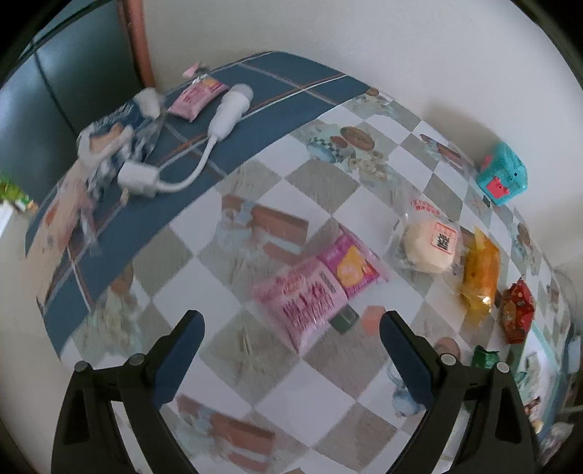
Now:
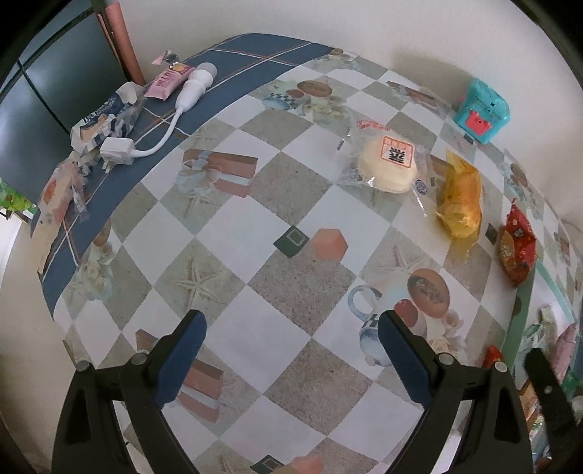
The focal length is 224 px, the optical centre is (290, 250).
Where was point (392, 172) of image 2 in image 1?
[437, 258]
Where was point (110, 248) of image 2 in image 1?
[135, 300]
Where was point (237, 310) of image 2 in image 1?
[292, 381]
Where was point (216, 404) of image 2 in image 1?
[266, 459]
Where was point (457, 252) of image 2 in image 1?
[470, 321]
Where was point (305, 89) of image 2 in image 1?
[348, 138]
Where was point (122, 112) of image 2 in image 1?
[143, 127]
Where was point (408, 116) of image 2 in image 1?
[440, 179]
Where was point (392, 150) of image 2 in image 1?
[440, 236]
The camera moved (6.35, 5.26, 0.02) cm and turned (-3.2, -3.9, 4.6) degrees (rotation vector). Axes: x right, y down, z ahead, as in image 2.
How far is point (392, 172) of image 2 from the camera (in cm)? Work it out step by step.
In image 1: (437, 258)
Lens distortion: too large to triangulate
Estimated depth ≈ 16.8 cm
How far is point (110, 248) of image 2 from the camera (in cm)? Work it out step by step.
In image 1: (135, 300)
Lens distortion: too large to triangulate
Estimated depth ≈ 18.7 cm
